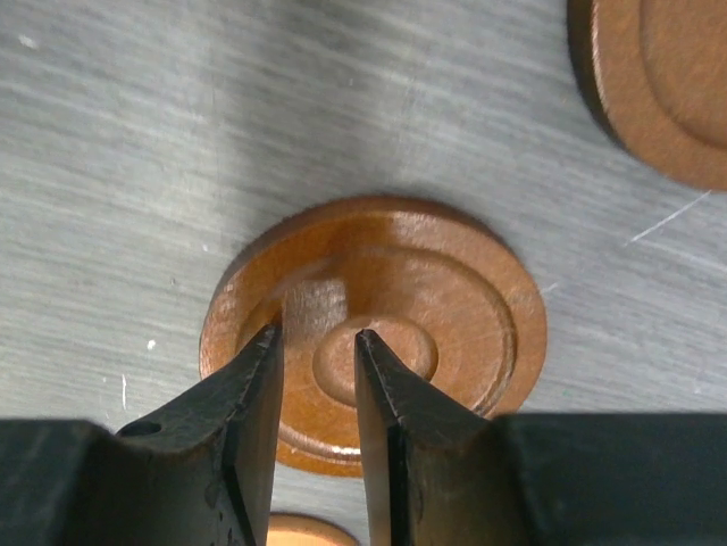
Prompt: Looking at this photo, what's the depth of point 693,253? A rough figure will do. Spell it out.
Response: Sixteen centimetres.

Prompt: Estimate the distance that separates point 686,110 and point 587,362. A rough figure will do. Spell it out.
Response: Nine centimetres.

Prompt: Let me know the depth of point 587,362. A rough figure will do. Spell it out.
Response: Eighteen centimetres.

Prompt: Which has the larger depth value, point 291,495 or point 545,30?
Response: Point 291,495.

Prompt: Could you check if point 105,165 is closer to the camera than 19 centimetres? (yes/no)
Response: Yes.

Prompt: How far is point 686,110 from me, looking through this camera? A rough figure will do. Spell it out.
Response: Thirteen centimetres.

